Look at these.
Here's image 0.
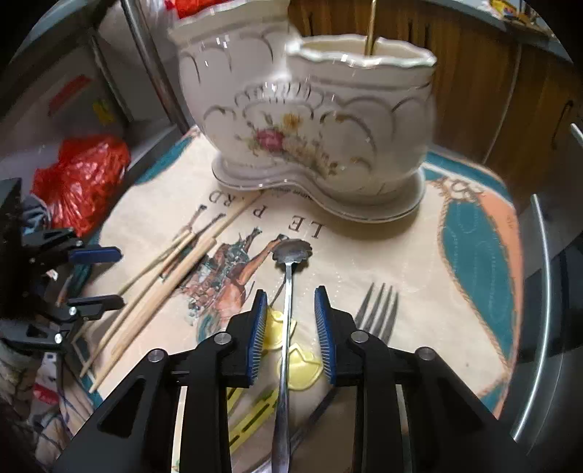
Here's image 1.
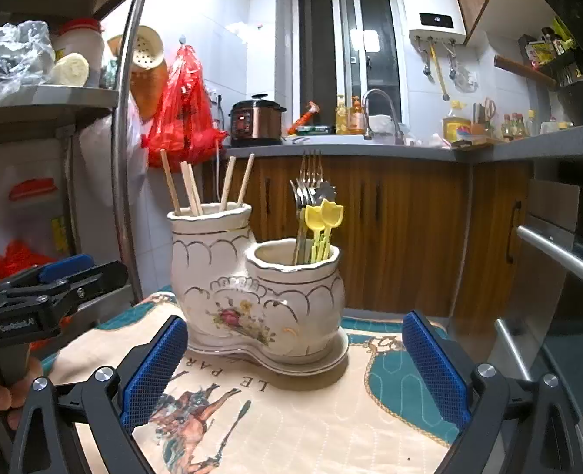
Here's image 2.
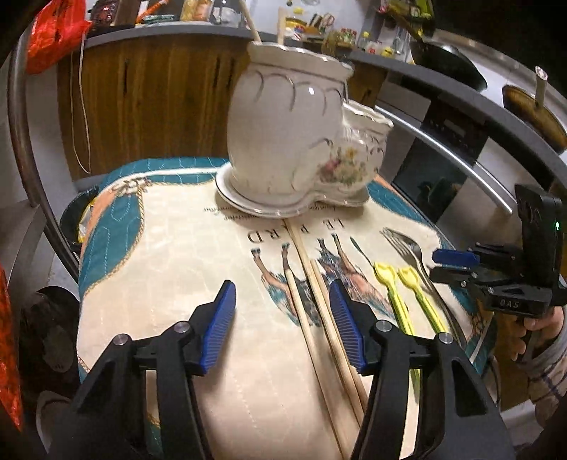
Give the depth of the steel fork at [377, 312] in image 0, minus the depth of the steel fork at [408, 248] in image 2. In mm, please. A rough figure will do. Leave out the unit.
-107
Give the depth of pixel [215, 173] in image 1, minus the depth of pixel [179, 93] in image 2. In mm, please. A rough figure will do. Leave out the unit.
499
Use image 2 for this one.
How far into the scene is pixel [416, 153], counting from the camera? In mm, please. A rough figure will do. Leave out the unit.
502
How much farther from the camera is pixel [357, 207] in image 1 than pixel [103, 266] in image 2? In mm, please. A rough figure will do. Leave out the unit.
915
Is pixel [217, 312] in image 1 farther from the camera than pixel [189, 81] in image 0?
yes
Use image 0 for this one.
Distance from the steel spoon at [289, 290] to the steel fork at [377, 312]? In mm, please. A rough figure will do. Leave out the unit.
58
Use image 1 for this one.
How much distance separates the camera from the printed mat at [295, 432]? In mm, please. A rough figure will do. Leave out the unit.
168
